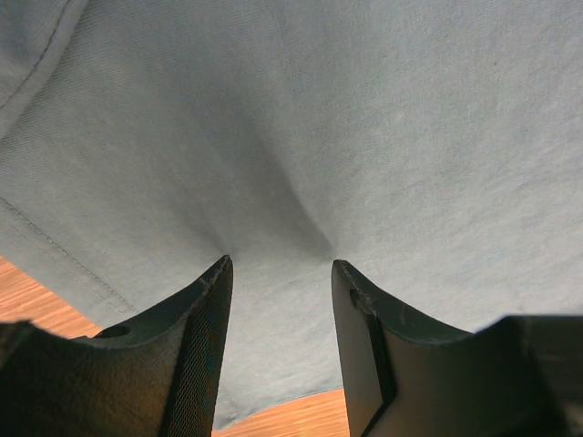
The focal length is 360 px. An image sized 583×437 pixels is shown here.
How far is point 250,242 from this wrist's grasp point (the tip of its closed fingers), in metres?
0.017

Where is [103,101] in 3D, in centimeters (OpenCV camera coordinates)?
(-5.7, -3.6, 10.7)

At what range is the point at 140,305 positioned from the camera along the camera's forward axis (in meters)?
0.172

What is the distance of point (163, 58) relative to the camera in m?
0.101

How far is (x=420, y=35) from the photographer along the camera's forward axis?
10.1cm

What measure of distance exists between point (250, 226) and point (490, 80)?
97 mm

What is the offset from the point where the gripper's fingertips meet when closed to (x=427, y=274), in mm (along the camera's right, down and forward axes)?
(69, 8, 23)

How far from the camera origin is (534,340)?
35mm

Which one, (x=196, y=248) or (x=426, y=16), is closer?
(x=426, y=16)

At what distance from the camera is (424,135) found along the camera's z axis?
0.122 m

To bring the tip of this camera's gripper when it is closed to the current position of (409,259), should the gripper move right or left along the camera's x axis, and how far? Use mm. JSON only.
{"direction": "right", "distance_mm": 57}

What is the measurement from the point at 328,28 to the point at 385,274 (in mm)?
112

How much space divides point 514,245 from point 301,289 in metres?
0.101

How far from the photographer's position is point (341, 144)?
4.83 inches

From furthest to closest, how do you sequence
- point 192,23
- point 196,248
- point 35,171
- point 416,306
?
point 416,306 → point 196,248 → point 35,171 → point 192,23

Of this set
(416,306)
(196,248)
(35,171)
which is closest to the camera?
(35,171)

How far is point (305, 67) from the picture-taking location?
0.345 feet

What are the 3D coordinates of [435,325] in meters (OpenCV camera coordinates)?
(0.032, 0.023, 0.079)

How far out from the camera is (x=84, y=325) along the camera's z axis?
0.595 ft

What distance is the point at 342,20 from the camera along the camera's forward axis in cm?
9.7

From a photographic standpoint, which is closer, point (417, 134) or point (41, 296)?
point (417, 134)

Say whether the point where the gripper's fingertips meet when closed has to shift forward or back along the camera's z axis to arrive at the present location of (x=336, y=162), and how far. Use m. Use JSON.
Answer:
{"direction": "back", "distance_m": 0.022}

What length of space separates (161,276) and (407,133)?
119 millimetres

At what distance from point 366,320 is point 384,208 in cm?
6.6

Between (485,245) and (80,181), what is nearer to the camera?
(80,181)

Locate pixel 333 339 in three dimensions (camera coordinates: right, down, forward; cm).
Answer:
(2.4, 6.8, 20.5)

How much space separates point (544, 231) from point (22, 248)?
8.75 inches
